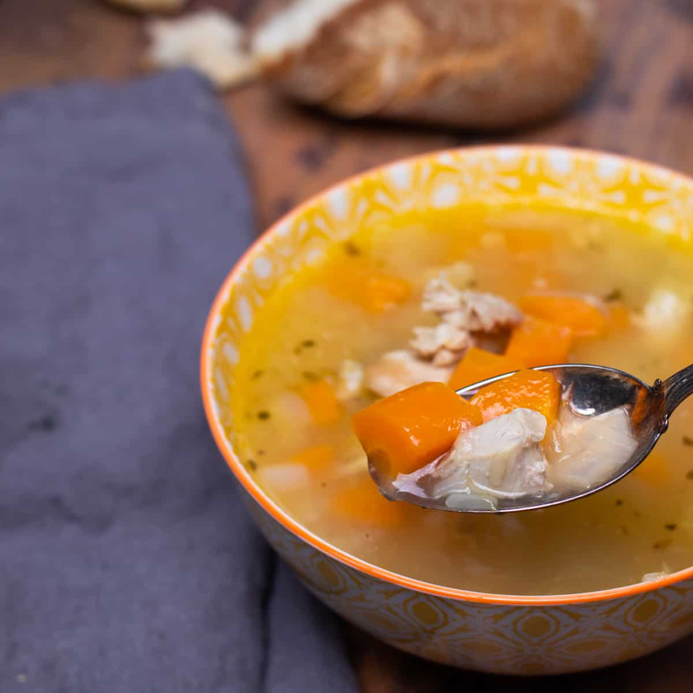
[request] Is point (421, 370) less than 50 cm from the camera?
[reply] Yes.
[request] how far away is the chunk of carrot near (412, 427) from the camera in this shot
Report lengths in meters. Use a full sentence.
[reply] The chunk of carrot near (412, 427) lies at roughly 0.268 m from the camera.
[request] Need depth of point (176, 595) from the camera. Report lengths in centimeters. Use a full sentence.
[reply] In camera coordinates, point (176, 595) has a depth of 31.7 cm.
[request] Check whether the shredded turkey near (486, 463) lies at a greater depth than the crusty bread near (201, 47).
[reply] No.
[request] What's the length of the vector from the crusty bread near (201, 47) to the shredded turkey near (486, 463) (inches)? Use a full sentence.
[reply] The estimated distance from the shredded turkey near (486, 463) to the crusty bread near (201, 47) is 11.5 in.
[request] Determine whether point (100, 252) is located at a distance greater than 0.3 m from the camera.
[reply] Yes.
